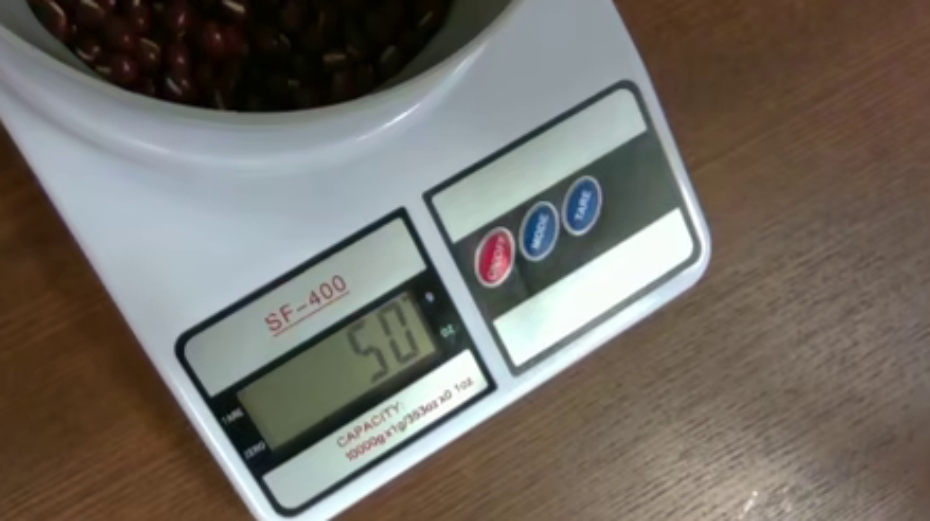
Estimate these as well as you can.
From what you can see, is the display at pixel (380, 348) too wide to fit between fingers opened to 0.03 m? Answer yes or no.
no
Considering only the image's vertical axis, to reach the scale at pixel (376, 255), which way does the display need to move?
up
